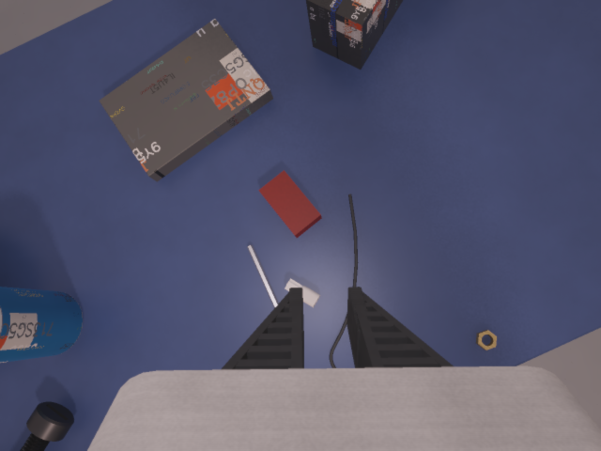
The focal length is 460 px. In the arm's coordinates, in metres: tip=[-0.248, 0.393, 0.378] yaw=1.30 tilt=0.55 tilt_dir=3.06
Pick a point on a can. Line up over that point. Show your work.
Can: pixel (37, 323)
Going straight down, the gripper lands at: (341, 311)
Gap right in the image ≈ -0.269 m
Gap up in the image ≈ -0.008 m
Image right, in the arm's axes = (cos(yaw), sin(yaw)) = (cos(1.30), sin(1.30)) = (0.267, 0.964)
Image up, in the arm's axes = (-sin(yaw), cos(yaw)) = (-0.964, 0.267)
Move = gap right · image right + gap up · image up = -0.269 · (0.267, 0.964) + (-0.008) · (-0.964, 0.267) = (-0.064, -0.261) m
Goal = tip + move = (-0.248, 0.393) + (-0.064, -0.261) = (-0.312, 0.132) m
Distance to move = √((-0.064)² + (-0.261)²) = 0.269 m
Lined up before the move (within 0.02 m)? 0.269 ≥ 0.02, so no
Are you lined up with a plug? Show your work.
Plug: pixel (308, 292)
Going straight down, the gripper lands at: (341, 311)
Gap right in the image ≈ -0.032 m
Gap up in the image ≈ 0.018 m
Image right, in the arm's axes = (cos(yaw), sin(yaw)) = (cos(1.30), sin(1.30)) = (0.267, 0.964)
Image up, in the arm's axes = (-sin(yaw), cos(yaw)) = (-0.964, 0.267)
Move = gap right · image right + gap up · image up = -0.032 · (0.267, 0.964) + 0.018 · (-0.964, 0.267) = (-0.026, -0.026) m
Goal = tip + move = (-0.248, 0.393) + (-0.026, -0.026) = (-0.274, 0.367) m
Distance to move = √((-0.026)² + (-0.026)²) = 0.037 m
Lined up (within 0.02 m)? 0.037 ≥ 0.02, so no
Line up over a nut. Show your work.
Nut: pixel (491, 336)
Going straight down, the gripper lands at: (341, 311)
Gap right in the image ≈ 0.139 m
Gap up in the image ≈ -0.025 m
Image right, in the arm's axes = (cos(yaw), sin(yaw)) = (cos(1.30), sin(1.30)) = (0.267, 0.964)
Image up, in the arm's axes = (-sin(yaw), cos(yaw)) = (-0.964, 0.267)
Move = gap right · image right + gap up · image up = 0.139 · (0.267, 0.964) + (-0.025) · (-0.964, 0.267) = (0.061, 0.127) m
Goal = tip + move = (-0.248, 0.393) + (0.061, 0.127) = (-0.187, 0.520) m
Distance to move = √(0.061² + 0.127²) = 0.141 m
Lined up before the move (within 0.02 m)? 0.141 ≥ 0.02, so no
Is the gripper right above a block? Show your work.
Block: pixel (290, 204)
Going straight down, the gripper lands at: (341, 311)
Gap right in the image ≈ -0.048 m
Gap up in the image ≈ 0.107 m
Image right, in the arm's axes = (cos(yaw), sin(yaw)) = (cos(1.30), sin(1.30)) = (0.267, 0.964)
Image up, in the arm's axes = (-sin(yaw), cos(yaw)) = (-0.964, 0.267)
Move = gap right · image right + gap up · image up = -0.048 · (0.267, 0.964) + 0.107 · (-0.964, 0.267) = (-0.116, -0.018) m
Goal = tip + move = (-0.248, 0.393) + (-0.116, -0.018) = (-0.364, 0.375) m
Distance to move = √((-0.116)² + (-0.018)²) = 0.117 m
Lined up (within 0.02 m)? 0.117 ≥ 0.02, so no
